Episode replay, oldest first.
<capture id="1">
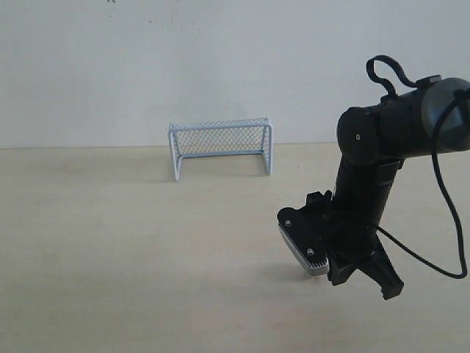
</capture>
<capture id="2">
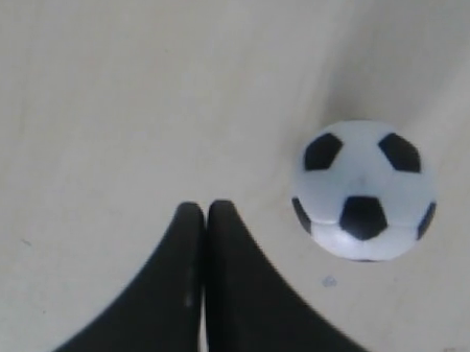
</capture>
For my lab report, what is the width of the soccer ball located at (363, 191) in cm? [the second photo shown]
About 3.2 centimetres
